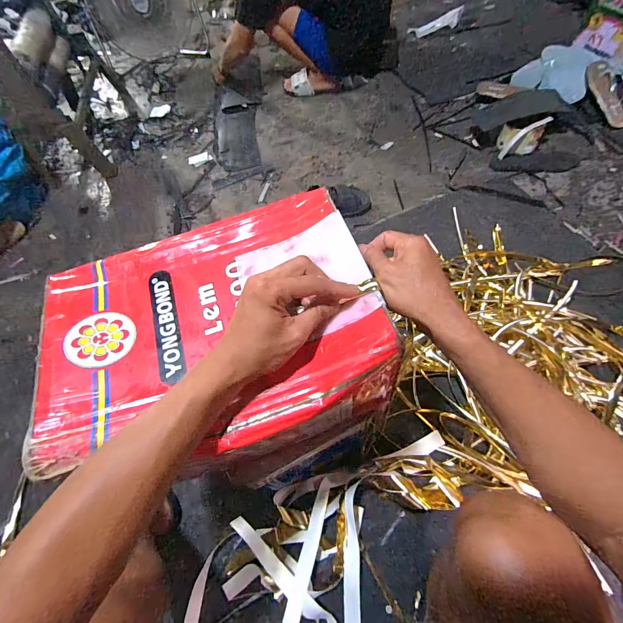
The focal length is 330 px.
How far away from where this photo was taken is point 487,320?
71.6cm

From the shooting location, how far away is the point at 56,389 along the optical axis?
31.2 centimetres

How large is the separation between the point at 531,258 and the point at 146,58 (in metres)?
1.913

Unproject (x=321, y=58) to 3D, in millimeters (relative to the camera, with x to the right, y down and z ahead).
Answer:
(40, -1027, 1354)

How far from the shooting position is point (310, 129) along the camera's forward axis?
1.257 meters

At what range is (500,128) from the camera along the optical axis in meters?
1.057

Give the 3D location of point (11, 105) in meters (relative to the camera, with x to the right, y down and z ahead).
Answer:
(-1.127, -0.776, 1.253)

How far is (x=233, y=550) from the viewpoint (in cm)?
61.8

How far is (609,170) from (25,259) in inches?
69.64

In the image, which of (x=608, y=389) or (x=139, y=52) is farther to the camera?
(x=139, y=52)

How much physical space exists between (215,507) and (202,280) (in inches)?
19.22

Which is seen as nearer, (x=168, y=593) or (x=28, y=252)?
(x=168, y=593)

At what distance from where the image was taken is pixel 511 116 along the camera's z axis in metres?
1.118

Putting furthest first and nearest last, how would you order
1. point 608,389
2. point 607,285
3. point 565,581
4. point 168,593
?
point 607,285, point 608,389, point 168,593, point 565,581

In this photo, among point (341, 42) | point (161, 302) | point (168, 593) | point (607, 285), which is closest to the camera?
point (161, 302)

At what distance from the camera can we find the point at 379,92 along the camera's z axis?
1272 millimetres

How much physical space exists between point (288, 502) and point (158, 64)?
1.966m

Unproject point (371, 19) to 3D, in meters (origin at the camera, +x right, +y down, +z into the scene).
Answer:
(0.232, -1.128, 1.285)

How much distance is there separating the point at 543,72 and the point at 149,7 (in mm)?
1641

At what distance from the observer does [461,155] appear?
3.592 ft

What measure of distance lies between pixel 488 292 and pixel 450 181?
0.461m

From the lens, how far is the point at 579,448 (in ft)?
0.905

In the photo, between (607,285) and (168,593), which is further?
(607,285)
